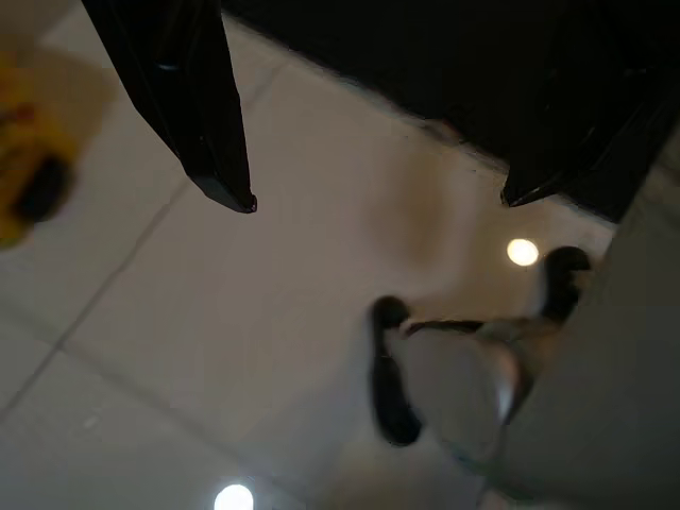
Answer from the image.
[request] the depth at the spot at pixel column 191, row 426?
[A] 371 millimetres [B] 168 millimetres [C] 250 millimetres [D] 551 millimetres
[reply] D
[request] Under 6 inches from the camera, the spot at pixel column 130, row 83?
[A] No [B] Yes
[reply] B
